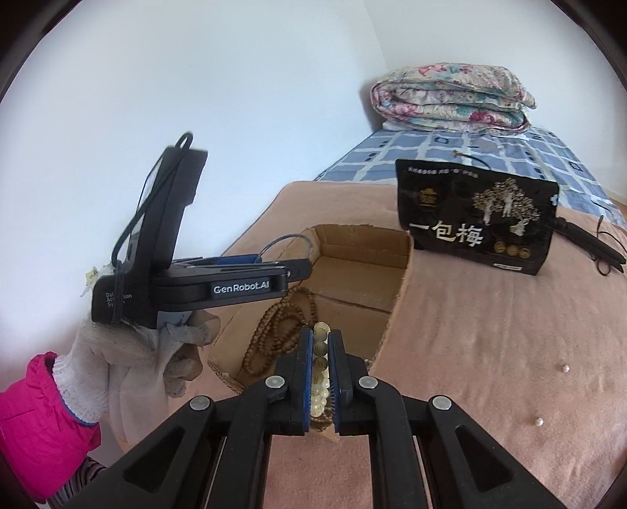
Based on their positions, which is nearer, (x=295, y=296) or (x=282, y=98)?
(x=295, y=296)

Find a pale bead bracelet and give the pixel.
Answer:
(319,368)

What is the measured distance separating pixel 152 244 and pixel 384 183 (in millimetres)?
552

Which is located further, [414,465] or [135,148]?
[135,148]

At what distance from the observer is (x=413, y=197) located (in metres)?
0.309

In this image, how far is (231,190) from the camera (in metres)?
0.516

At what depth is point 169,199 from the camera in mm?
115

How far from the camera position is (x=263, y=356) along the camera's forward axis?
292mm

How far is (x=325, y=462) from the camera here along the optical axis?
185 millimetres

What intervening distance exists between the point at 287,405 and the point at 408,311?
0.251m

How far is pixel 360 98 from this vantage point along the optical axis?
2.828 feet

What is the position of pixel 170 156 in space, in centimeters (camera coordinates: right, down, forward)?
(-8.4, -6.8, 11.0)

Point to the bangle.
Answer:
(282, 240)

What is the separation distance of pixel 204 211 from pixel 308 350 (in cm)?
47.4

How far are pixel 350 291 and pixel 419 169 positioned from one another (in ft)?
0.635

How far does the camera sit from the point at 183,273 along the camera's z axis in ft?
0.386

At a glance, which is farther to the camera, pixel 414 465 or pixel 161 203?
pixel 161 203

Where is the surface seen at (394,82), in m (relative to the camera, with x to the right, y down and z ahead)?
(0.328, -0.786, 0.735)

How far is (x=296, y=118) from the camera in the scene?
616 mm
